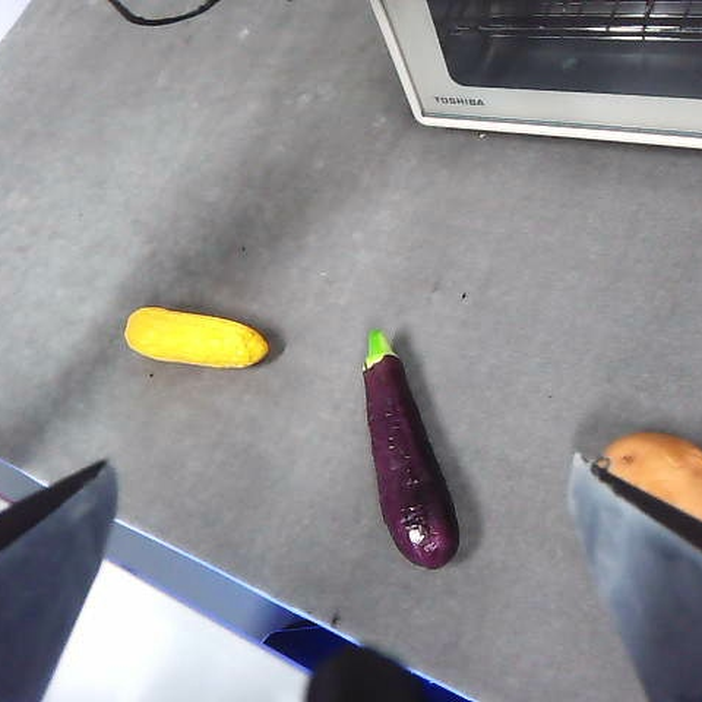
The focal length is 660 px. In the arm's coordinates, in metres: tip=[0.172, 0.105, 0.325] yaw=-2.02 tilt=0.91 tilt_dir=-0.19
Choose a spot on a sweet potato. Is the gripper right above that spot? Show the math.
Sweet potato: at (677, 480)
Going straight down, the gripper lands at: (506, 635)
Gap right in the image ≈ 0.102 m
Gap up in the image ≈ 0.068 m
Image right, in the arm's axes = (cos(yaw), sin(yaw)) = (cos(-2.02), sin(-2.02)) = (-0.434, -0.901)
Image up, in the arm's axes = (-sin(yaw), cos(yaw)) = (0.901, -0.434)
Move = gap right * image right + gap up * image up = 0.102 * (-0.434, -0.901) + 0.068 * (0.901, -0.434) = (0.017, -0.121) m
New position = tip + move = (0.172, 0.105) + (0.017, -0.121) = (0.189, -0.016) m
Length of the move = sqrt(0.017^2 + (-0.121)^2) = 0.122 m
Lined up (within 0.02 m)? 0.122 >= 0.02, so no
